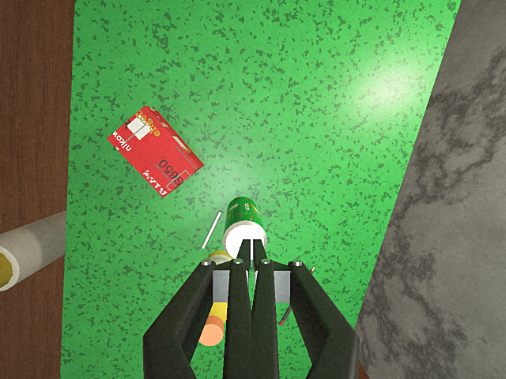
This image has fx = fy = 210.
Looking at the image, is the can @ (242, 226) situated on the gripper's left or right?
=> Left.
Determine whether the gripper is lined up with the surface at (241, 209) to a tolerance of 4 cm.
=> Yes.
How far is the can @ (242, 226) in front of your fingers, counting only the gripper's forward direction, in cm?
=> Roughly 9.3 cm.
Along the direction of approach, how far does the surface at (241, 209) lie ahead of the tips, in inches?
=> Roughly 5.6 in.
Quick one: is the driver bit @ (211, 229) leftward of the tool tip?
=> Yes.
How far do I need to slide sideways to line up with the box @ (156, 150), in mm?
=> Left by 137 mm.
